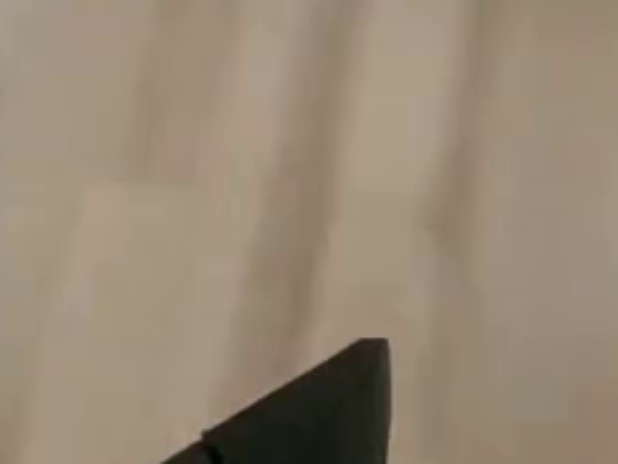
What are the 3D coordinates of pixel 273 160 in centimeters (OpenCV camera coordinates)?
(-1.1, -2.5, 29.1)

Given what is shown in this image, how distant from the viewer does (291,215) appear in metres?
0.28

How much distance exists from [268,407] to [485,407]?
0.593 feet

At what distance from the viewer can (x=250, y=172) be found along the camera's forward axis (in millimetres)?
293

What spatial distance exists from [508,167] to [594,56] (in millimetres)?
48

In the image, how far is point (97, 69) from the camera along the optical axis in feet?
1.05

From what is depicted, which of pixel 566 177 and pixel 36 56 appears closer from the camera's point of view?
pixel 566 177

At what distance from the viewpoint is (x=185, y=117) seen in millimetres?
305

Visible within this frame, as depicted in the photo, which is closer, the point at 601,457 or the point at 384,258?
the point at 601,457

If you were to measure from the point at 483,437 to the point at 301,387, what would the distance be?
0.576 ft

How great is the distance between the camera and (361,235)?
0.906 ft

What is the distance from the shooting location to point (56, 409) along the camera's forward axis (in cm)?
29.7

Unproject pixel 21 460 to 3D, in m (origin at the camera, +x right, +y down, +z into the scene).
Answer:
(-0.092, 0.076, 0.297)

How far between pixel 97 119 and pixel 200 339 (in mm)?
90

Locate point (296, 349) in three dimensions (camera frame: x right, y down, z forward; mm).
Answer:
(-3, 38, 275)

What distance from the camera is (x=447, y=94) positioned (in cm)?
27.7

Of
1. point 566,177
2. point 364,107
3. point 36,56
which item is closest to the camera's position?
point 566,177

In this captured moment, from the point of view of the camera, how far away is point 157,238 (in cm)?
29.8

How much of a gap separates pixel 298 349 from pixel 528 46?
0.13 metres

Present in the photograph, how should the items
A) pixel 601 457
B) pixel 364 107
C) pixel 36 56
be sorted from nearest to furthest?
1. pixel 601 457
2. pixel 364 107
3. pixel 36 56

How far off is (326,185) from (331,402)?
202mm

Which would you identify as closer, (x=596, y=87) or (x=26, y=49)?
(x=596, y=87)

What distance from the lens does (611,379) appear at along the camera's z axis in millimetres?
241
